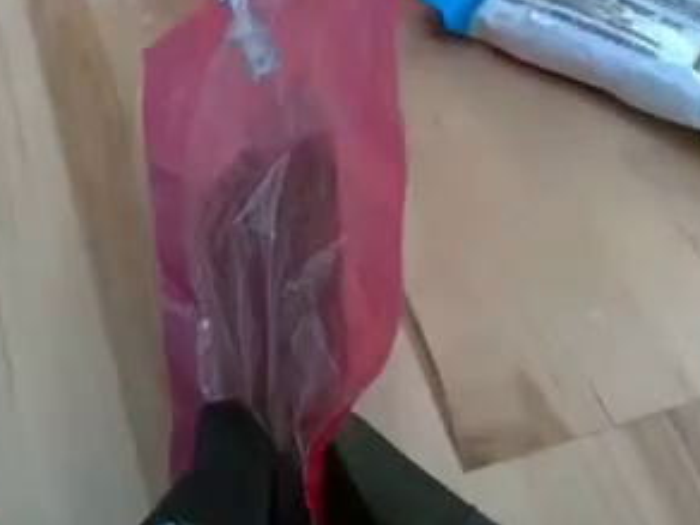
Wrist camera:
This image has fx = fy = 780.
> What is the Euclidean distance between the blue-and-white bar @ column 689, row 51 and the flat red packet @ column 276, row 180 (inches)? Reply in plain English.
I get 3.1 in.
> What's the depth to the blue-and-white bar @ column 689, row 51 (inches)? Reply in plain English.
Approximately 5.6 in.
> What distance is the flat red packet @ column 276, row 180 from the camera at (inches)? Reply in plain English.
Maybe 4.1 in.
